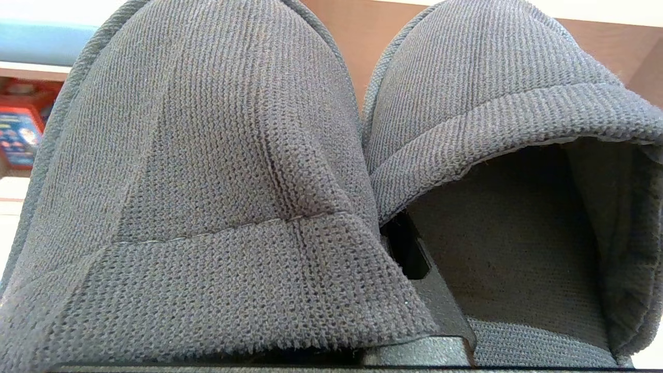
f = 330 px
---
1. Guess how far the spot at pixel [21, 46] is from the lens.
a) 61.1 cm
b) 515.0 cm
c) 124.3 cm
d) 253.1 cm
a
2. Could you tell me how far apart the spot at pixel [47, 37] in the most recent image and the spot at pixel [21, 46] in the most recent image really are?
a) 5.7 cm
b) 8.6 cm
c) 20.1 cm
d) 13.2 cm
a
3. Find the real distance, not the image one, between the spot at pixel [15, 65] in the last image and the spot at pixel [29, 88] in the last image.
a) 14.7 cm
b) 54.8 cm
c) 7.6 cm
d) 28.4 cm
d
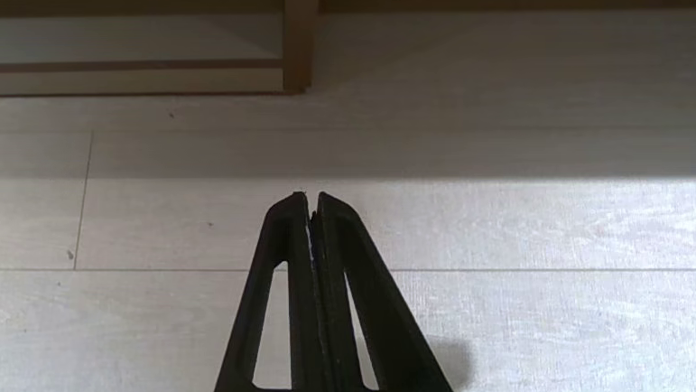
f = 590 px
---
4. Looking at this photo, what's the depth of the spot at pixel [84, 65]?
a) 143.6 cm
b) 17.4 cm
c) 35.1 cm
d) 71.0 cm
d
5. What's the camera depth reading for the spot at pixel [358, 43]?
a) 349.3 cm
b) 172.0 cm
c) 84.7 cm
c
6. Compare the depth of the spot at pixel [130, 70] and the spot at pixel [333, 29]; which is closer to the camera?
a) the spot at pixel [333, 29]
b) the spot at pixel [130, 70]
b
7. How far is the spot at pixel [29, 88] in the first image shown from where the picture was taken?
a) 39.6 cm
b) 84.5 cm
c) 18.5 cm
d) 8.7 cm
b
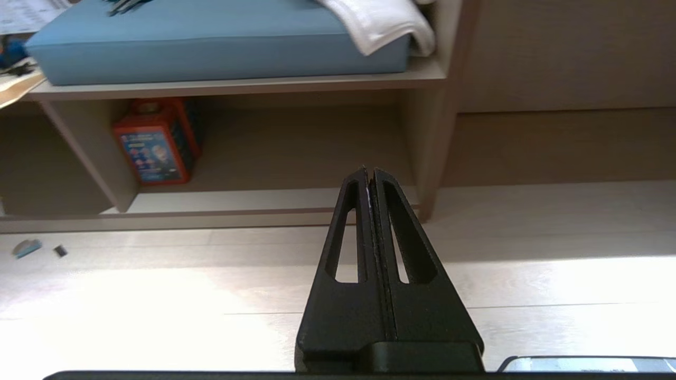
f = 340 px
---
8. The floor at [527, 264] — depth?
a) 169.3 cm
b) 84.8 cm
b
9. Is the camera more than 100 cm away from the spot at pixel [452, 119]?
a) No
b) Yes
a
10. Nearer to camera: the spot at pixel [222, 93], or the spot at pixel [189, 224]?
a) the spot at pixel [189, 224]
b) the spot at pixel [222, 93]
b
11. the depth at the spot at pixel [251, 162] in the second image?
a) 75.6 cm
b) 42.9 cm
a
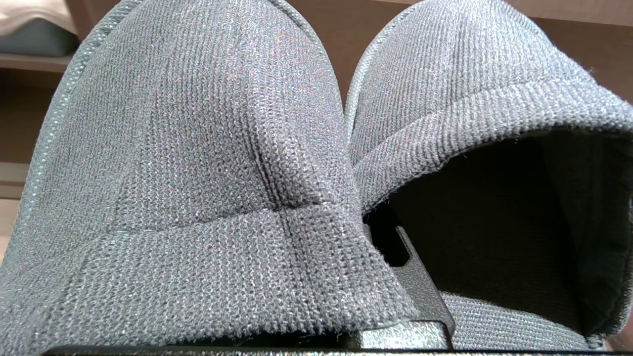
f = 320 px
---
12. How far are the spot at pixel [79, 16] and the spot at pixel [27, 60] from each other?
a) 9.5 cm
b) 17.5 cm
b
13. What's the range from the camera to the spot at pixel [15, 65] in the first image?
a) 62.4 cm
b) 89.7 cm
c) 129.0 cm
a
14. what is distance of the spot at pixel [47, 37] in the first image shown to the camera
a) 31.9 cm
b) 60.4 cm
b
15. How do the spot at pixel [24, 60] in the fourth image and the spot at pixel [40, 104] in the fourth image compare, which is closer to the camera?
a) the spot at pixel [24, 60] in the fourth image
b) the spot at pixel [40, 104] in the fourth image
a
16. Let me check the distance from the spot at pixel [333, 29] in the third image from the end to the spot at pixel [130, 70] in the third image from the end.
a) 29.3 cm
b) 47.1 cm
a
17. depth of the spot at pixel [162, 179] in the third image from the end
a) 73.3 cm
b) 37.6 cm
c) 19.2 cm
a
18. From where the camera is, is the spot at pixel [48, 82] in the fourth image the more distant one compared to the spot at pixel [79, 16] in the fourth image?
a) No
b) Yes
b
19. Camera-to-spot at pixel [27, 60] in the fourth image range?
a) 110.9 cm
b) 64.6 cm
b
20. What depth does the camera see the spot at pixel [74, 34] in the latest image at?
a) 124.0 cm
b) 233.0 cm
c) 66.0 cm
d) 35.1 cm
c
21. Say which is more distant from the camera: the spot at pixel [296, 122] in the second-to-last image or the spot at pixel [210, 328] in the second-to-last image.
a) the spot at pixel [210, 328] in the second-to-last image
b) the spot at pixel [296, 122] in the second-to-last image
b
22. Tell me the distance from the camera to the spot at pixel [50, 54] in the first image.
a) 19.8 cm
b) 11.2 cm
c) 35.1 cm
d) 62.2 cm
d
